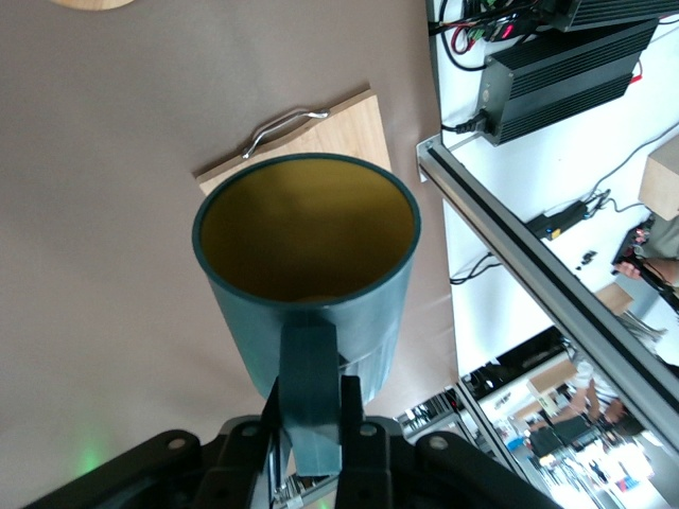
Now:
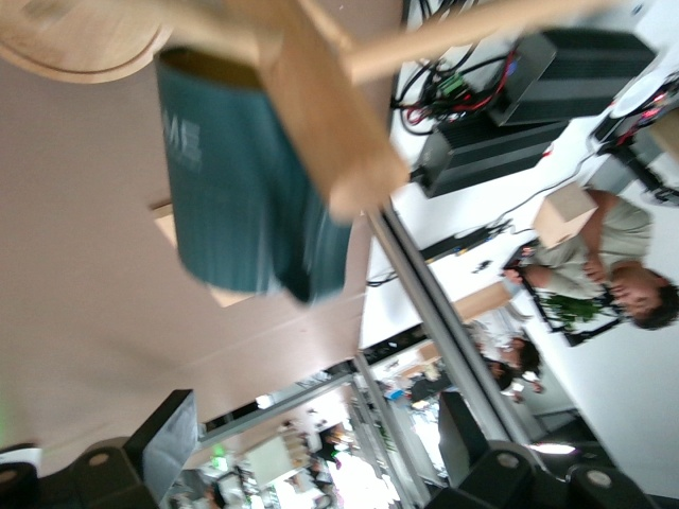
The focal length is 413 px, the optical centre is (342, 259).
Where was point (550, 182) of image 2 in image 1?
[649, 135]
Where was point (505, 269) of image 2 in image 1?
[617, 263]
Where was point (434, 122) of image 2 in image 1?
[486, 50]
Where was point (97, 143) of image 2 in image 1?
[128, 92]
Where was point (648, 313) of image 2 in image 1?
out of view
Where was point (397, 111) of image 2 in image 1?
[439, 38]
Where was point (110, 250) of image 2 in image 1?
[164, 230]
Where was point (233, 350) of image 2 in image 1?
hidden
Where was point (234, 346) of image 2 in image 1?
hidden
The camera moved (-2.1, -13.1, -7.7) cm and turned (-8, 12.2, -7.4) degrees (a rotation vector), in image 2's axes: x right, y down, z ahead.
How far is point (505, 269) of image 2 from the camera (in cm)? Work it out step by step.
Same point in image 1: (617, 263)
Lens distortion: small
Without the rotation = (617, 263) rotated by (8, -12.2, 7.4) degrees = (506, 234)
Parallax in y = 234 - 269 = -35 px
Pixels from centre = 234 - 259 = -25 px
Depth = (focal length × move down - pixels from centre × move ahead) / parallax = (413 × (-13.1) - (-25) × (-7.7)) / (-35) = (-5410.3 - 192.5) / (-35) = -5602.8 / (-35) = 160.1 cm
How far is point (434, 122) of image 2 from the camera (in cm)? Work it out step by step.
Same point in image 1: (486, 50)
Lens distortion: small
Without the rotation = (486, 50) rotated by (8, -12.2, 7.4) degrees = (430, 3)
Parallax in y = 3 - 122 = -119 px
Pixels from centre = 3 - 259 = -256 px
Depth = (focal length × move down - pixels from centre × move ahead) / parallax = (413 × (-13.1) - (-256) × (-7.7)) / (-119) = (-5410.3 - 1971.2) / (-119) = -7381.5 / (-119) = 62.0 cm
